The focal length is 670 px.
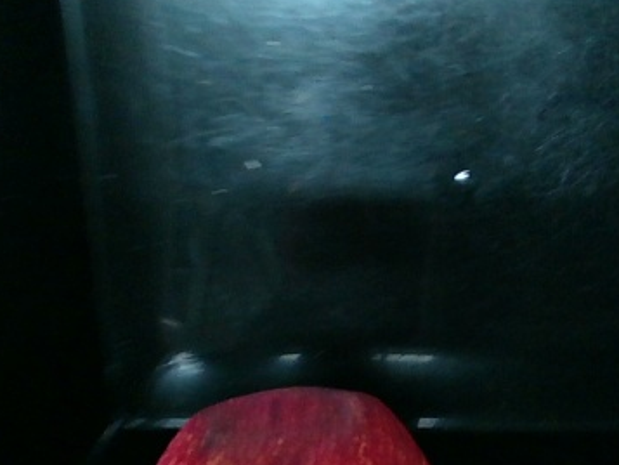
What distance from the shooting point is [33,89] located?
0.239 metres

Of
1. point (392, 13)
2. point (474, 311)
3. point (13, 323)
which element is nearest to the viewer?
point (13, 323)

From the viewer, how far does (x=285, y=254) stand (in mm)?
280

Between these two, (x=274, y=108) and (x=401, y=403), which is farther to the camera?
(x=401, y=403)

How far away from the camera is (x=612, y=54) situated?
255 mm

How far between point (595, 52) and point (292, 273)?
0.146 m

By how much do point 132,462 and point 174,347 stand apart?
1.98 inches

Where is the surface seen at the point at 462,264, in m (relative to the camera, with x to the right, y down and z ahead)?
(0.064, 0.014, 0.278)

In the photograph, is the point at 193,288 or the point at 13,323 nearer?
the point at 13,323

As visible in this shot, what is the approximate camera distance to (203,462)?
0.428 ft

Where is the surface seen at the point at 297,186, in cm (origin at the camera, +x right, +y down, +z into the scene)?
(-0.5, -1.8, 27.3)

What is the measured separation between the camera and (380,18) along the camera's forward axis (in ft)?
0.840

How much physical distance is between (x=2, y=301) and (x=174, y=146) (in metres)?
0.090

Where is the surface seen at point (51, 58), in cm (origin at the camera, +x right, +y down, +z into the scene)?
(-9.2, -6.2, 25.0)

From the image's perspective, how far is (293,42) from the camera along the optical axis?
26.0 cm

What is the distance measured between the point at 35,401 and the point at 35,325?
0.086 ft

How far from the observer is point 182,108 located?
0.879 feet

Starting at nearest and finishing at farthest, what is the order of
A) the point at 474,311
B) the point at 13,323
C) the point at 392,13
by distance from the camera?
1. the point at 13,323
2. the point at 392,13
3. the point at 474,311

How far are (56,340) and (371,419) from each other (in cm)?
14.5

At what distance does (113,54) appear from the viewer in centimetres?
26.5

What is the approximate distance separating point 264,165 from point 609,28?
14.1cm

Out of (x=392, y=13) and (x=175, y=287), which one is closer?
(x=392, y=13)

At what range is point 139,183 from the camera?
27.6cm
